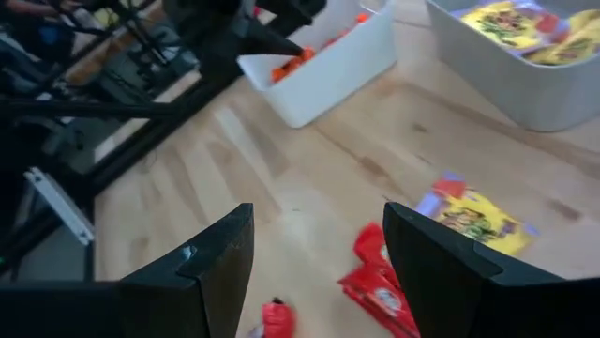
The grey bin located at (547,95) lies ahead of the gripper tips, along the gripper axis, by 13.9 cm.
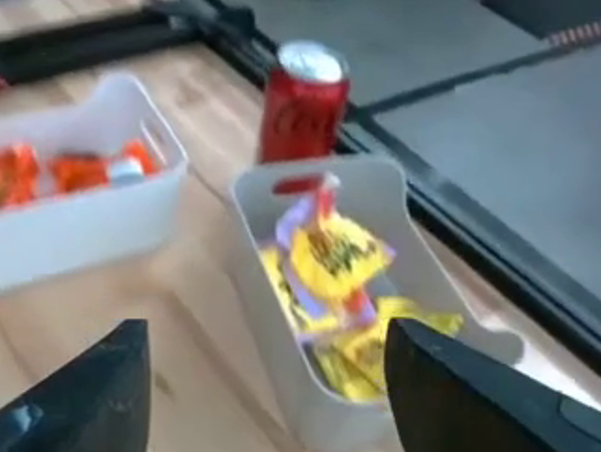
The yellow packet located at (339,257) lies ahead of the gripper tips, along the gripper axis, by 29.1 cm.
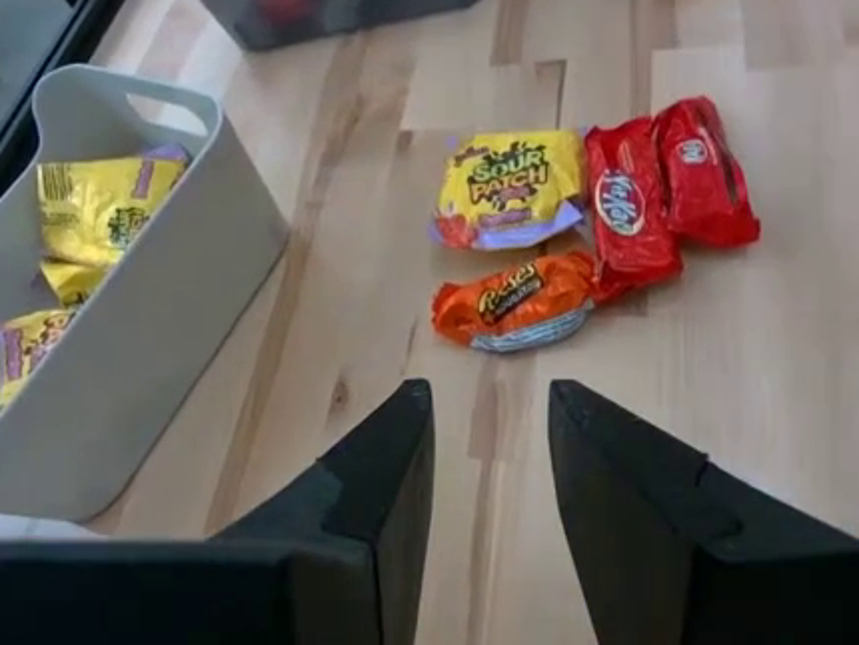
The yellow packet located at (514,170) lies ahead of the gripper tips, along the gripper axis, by 20.9 cm.
